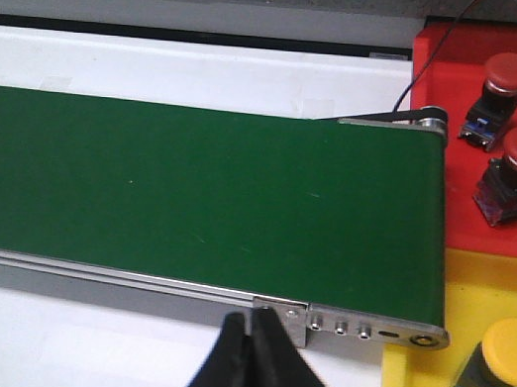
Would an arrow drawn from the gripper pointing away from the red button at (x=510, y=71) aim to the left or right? left
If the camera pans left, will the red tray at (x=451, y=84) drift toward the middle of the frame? no
